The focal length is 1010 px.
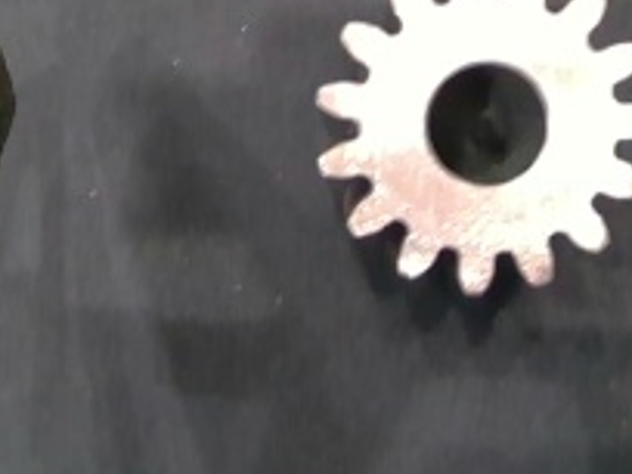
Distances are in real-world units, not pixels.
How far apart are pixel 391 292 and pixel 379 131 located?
0.034m

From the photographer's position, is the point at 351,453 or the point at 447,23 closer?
the point at 447,23

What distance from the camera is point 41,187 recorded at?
15.1cm

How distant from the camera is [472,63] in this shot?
4.97 inches

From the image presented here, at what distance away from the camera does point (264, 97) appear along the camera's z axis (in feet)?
0.490

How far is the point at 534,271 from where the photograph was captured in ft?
0.423

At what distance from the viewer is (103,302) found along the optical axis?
0.506 ft

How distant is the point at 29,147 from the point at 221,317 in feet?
0.127

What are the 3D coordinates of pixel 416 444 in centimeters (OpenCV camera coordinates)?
(1.5, 3.1, 15.7)

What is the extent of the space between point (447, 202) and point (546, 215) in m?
0.013

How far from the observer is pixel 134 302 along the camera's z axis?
154 mm

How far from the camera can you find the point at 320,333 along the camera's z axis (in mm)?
155

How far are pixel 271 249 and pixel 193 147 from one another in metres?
0.019

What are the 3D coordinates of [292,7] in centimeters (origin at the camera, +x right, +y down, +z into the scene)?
(-0.3, -3.4, 14.7)

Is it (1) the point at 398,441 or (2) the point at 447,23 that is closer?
(2) the point at 447,23

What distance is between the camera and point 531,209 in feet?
0.418

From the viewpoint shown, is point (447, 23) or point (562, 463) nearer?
point (447, 23)

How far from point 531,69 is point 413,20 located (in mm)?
16

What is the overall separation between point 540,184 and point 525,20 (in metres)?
0.021

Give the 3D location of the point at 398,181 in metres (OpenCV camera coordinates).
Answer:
(0.010, -0.007, 0.128)

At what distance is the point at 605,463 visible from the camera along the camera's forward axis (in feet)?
0.517
